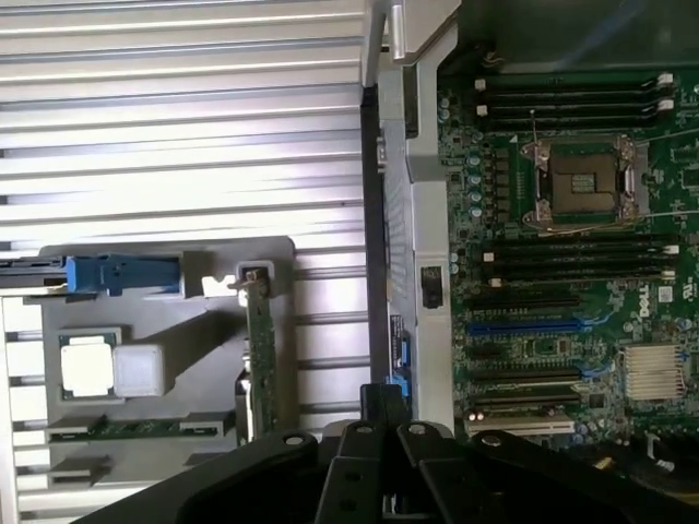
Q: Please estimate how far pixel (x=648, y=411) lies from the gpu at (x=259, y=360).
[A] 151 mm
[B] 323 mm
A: B
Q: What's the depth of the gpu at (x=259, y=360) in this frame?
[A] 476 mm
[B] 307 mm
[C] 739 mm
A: B
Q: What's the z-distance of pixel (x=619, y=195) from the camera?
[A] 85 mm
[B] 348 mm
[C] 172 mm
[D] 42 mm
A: B
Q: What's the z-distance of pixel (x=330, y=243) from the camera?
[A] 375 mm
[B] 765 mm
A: A
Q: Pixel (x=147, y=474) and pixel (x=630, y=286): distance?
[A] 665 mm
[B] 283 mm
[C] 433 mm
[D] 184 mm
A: C
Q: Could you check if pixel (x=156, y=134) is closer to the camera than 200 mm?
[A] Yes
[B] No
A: B
